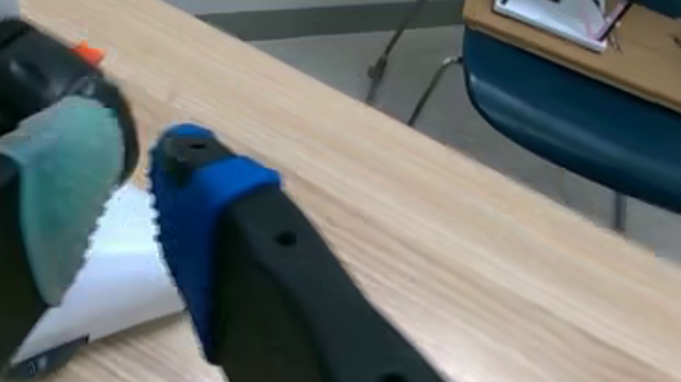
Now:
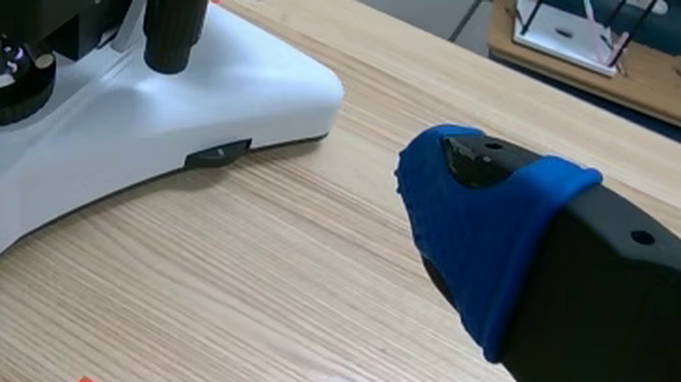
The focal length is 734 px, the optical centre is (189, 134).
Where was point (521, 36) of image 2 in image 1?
[502, 4]
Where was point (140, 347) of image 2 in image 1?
out of view
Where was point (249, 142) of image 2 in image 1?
[85, 338]
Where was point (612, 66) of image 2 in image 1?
[603, 39]
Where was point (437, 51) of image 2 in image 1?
[366, 131]
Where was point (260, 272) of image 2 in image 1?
out of view
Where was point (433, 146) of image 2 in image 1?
on the gripper
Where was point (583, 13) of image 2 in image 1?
out of view
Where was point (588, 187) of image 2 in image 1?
on the gripper
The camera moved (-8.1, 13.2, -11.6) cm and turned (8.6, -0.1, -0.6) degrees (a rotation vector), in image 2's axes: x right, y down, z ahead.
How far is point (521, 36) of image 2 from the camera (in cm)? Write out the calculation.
Same point in image 1: (502, 4)
Lens distortion: small
With the camera's turn undone = (502, 4) rotated by (-8.6, 0.1, 0.6) degrees = (500, 119)
Shift in y = 119 - 36 = 83 px
Pixels from centre = 119 - 134 = -15 px
Depth = (focal length × move down - pixels from centre × move ahead) / shift = (734 × 13.2 - (-15) × (-11.6)) / 83 = (9688.8 - 174) / 83 = 9514.8 / 83 = 114.6 cm
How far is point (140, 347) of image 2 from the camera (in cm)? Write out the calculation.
Same point in image 1: out of view, so can't triangulate
Depth by eye ≈ 33.6 cm
